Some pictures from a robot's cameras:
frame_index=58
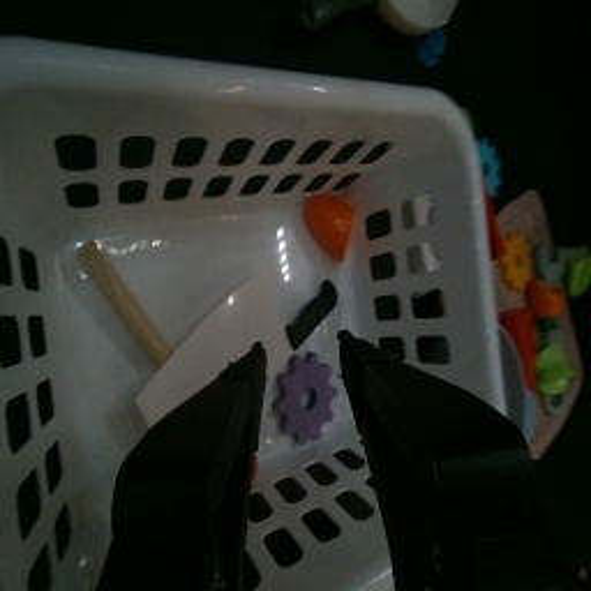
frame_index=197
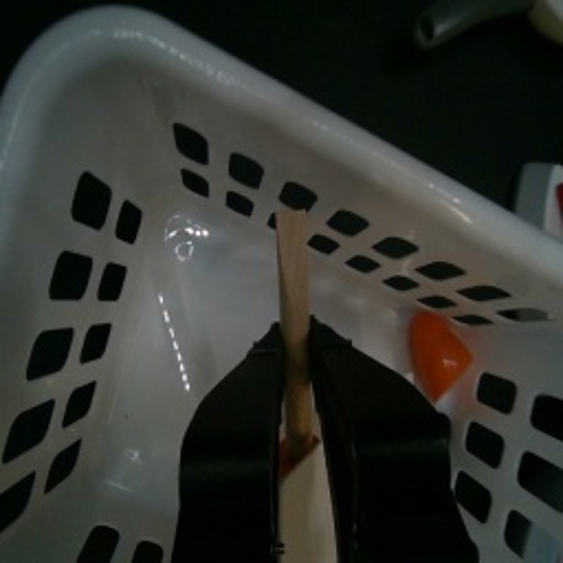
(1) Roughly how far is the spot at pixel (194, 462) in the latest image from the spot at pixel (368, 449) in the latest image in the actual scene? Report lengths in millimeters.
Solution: 36 mm
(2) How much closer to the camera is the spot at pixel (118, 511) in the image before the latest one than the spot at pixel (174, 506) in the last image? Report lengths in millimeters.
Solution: 168 mm
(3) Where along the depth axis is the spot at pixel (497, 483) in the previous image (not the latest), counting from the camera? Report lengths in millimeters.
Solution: 72 mm
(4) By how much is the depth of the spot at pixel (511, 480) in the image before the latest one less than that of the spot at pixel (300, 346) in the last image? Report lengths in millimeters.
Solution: 50 mm
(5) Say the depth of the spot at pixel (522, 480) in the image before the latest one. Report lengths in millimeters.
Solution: 72 mm
